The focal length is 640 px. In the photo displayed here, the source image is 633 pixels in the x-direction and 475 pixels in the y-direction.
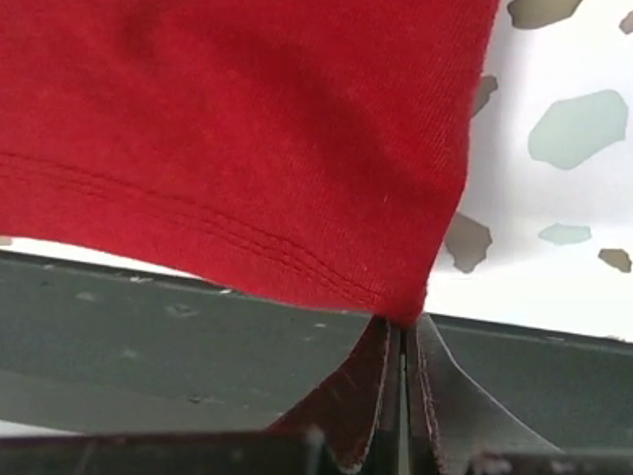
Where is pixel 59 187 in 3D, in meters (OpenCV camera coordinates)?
(-0.057, -0.011, 0.152)

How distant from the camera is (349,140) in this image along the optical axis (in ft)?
0.41

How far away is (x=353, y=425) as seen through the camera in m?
0.08

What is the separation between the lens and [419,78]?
0.372 ft

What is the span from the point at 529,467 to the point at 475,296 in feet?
0.45

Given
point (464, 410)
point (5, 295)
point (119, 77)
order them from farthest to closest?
point (5, 295)
point (119, 77)
point (464, 410)

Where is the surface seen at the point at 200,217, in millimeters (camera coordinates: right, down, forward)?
(-25, -5, 149)

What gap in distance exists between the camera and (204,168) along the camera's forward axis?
0.14m

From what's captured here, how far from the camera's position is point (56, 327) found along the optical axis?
0.22 m

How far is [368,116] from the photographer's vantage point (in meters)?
0.12

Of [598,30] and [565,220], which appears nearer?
[598,30]

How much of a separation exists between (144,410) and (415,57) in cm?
18.7

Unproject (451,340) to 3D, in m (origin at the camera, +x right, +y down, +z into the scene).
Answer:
(0.038, 0.029, 0.178)

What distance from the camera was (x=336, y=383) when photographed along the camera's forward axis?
100 mm

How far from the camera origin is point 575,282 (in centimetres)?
15.1

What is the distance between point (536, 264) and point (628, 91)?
0.169 ft

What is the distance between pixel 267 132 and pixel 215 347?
98 mm

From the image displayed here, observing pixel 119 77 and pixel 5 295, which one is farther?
pixel 5 295

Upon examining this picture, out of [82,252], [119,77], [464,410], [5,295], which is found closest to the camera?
[464,410]

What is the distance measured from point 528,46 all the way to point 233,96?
55mm

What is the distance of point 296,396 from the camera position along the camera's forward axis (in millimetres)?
217

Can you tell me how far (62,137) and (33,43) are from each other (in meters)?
0.02

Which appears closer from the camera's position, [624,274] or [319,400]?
[319,400]
